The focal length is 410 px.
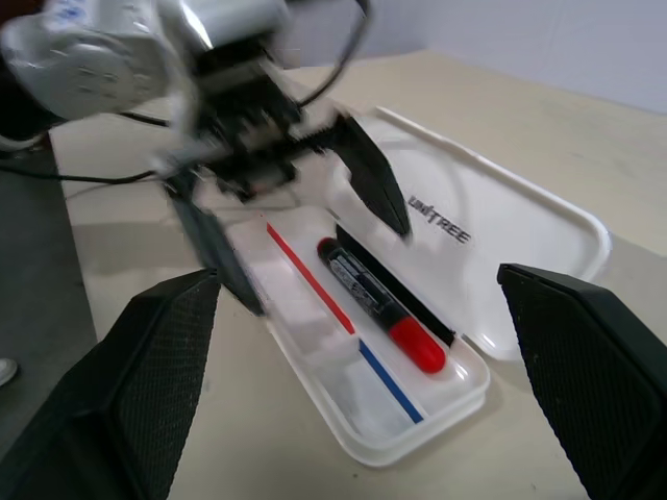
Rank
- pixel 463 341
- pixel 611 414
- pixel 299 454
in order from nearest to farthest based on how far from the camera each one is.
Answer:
1. pixel 611 414
2. pixel 299 454
3. pixel 463 341

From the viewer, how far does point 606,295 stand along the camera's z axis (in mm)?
73

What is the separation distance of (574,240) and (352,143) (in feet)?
0.415

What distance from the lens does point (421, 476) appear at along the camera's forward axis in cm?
18.9

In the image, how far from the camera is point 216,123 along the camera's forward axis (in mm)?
180

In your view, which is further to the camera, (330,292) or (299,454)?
(330,292)

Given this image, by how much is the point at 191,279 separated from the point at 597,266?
0.651ft

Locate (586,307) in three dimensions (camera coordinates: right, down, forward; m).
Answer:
(0.044, 0.010, 0.070)

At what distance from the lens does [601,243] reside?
0.659 feet

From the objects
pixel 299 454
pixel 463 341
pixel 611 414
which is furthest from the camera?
pixel 463 341

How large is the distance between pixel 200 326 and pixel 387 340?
0.603ft

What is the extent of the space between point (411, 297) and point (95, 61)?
0.228 m

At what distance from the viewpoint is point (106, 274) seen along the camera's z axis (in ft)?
1.004

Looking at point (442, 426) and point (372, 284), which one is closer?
point (442, 426)

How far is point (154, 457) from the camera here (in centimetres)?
6.4

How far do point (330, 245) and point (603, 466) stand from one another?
0.257m

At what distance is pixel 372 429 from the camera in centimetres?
20.5

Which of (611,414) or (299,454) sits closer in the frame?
(611,414)

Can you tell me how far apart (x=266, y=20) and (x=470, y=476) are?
8.47 inches

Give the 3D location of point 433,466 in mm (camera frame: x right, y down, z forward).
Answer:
(49, 103, 192)

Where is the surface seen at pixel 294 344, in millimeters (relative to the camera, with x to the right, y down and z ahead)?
(-21, 59, 252)

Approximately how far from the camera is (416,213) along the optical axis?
0.292 m

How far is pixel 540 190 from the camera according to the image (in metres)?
0.227
